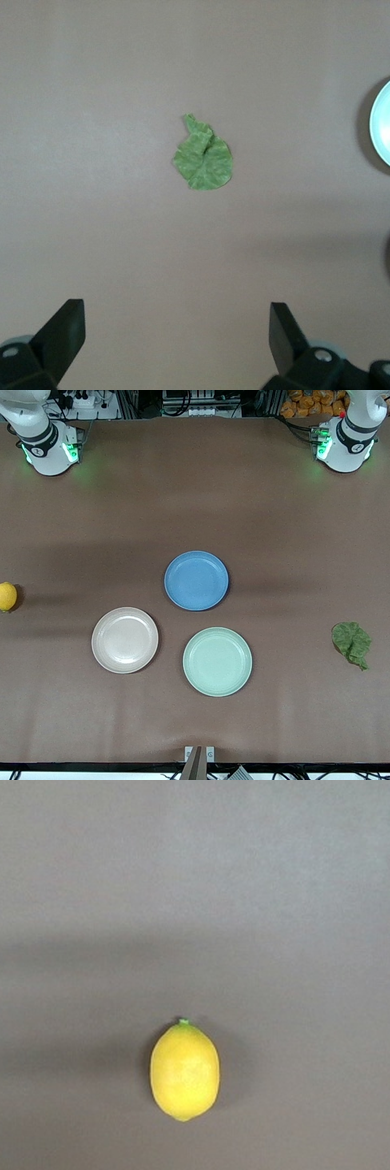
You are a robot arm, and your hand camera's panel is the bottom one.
width across the lemon seen at x=185, y=1071	7 cm
